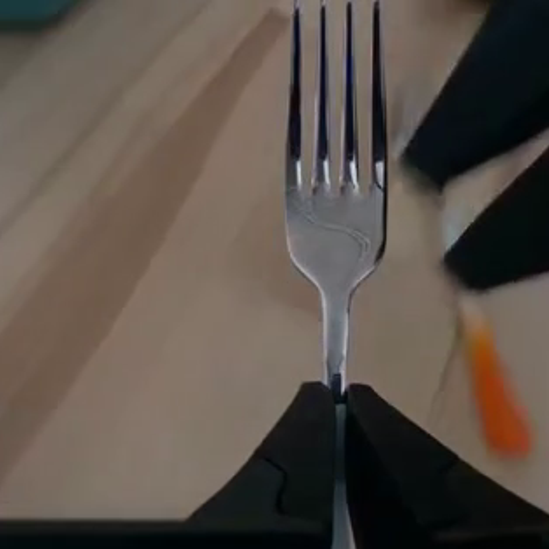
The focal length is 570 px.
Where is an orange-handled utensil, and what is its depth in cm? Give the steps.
Location: (493, 389)
Edge pixels: (463, 303), (515, 459)
Apparent span = sqrt((515 - 463)^2 + (459 - 303)^2) = 164 px
Real span: about 6.2 cm
Distance = focal length * real span / apparent span = 570 * 6.2 / 164 = 21.5 cm
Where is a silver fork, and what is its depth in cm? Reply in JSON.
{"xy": [336, 231], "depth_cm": 12.0}
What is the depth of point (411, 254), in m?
0.23
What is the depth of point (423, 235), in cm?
23.6
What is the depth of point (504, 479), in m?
0.20
